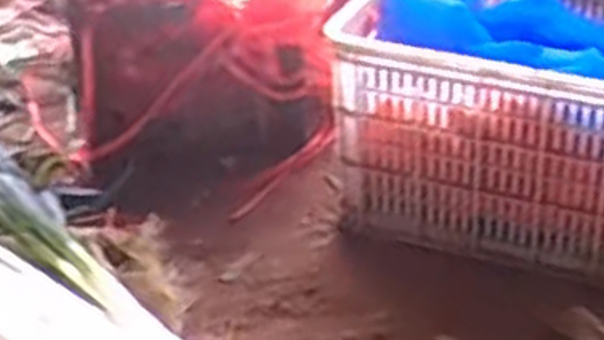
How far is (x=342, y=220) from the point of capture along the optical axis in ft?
4.736

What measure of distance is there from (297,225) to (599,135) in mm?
471

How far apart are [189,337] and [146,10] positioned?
0.459m

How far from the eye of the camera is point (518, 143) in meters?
1.253

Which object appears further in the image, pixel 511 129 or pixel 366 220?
pixel 366 220

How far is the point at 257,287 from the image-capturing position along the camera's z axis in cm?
132.7

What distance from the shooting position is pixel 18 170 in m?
1.556

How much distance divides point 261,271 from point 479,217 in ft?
0.968

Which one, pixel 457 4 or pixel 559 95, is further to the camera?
pixel 457 4

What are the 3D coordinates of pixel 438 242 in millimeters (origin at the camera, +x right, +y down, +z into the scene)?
(186, 100, 1375)

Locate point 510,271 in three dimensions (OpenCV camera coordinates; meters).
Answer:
(0.278, 0.136, 1.329)

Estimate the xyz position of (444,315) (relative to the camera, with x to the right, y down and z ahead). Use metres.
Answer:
(0.181, 0.185, 1.276)

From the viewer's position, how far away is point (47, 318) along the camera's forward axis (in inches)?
47.07

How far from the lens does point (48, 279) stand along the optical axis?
4.407 ft

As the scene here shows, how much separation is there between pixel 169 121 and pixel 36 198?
0.214m

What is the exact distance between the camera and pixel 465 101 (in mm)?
1259

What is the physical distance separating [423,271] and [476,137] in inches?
8.48

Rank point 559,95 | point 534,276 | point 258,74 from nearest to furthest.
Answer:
point 559,95 < point 534,276 < point 258,74

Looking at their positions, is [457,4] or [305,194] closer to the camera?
[457,4]

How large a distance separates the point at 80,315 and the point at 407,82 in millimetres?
486

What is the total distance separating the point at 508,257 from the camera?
1.331 metres

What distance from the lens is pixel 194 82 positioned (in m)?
1.500

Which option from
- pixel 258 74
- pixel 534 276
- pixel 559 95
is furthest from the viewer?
pixel 258 74
